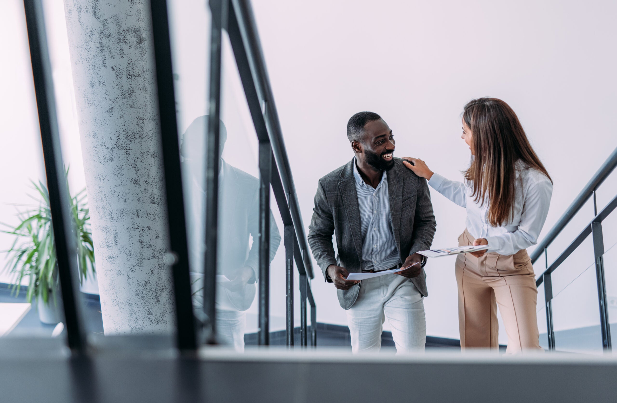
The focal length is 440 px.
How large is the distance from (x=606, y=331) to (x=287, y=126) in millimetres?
2952

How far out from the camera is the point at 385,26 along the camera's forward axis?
153 inches

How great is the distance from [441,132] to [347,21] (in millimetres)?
1315

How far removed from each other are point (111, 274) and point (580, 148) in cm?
378

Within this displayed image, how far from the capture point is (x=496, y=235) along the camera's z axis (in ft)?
6.44

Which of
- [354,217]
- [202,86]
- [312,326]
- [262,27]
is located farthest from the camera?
[262,27]

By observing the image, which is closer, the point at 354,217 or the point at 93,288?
the point at 93,288

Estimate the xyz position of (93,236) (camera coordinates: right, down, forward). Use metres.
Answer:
(-0.57, 0.09, 1.16)

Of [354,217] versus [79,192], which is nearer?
[79,192]

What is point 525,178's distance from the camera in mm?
1911

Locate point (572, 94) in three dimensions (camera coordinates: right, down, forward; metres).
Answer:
(2.17, -0.88, 3.59)

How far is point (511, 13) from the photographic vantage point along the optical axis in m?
3.64

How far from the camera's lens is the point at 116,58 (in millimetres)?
1072

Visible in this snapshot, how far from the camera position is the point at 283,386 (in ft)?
2.40

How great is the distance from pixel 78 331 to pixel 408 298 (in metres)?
1.49

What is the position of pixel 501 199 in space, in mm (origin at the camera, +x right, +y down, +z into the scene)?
(848, -7, 1922)

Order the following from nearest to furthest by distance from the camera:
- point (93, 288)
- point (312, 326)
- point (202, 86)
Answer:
point (202, 86) → point (93, 288) → point (312, 326)

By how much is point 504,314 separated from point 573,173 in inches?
90.9

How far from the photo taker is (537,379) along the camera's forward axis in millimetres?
725

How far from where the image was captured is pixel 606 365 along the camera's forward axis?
29.2 inches

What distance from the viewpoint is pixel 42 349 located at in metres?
0.88

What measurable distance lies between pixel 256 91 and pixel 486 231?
1.35 meters

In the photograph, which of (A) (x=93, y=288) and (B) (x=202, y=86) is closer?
(B) (x=202, y=86)
